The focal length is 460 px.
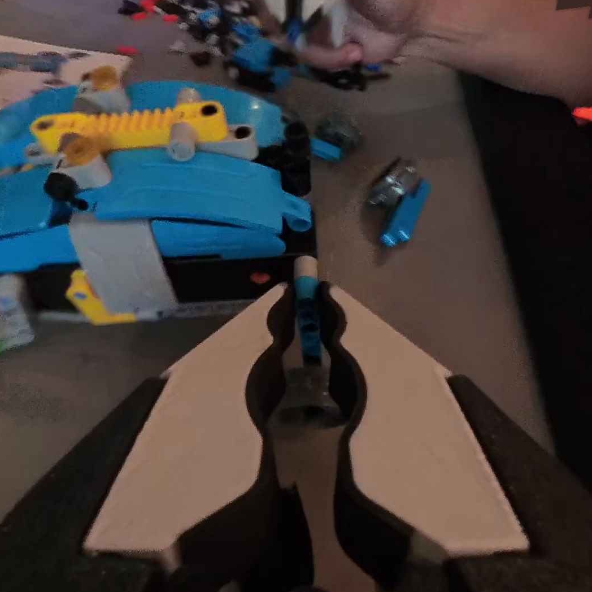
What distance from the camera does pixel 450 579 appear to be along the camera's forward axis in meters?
0.058

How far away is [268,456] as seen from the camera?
75 mm

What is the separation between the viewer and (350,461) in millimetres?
74

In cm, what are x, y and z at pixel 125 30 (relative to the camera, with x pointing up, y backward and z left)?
(25.0, -46.5, 15.9)

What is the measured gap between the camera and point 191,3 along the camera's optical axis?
0.521 metres

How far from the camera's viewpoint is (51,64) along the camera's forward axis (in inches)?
15.30

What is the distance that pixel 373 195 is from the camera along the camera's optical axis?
30.4cm

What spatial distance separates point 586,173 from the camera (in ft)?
1.154

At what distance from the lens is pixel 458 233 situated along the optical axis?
313mm

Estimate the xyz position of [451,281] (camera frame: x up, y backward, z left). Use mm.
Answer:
(7, -278, -98)

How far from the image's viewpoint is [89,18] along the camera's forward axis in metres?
0.471

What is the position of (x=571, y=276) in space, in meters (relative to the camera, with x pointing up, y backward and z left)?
(0.010, -0.262, -0.164)
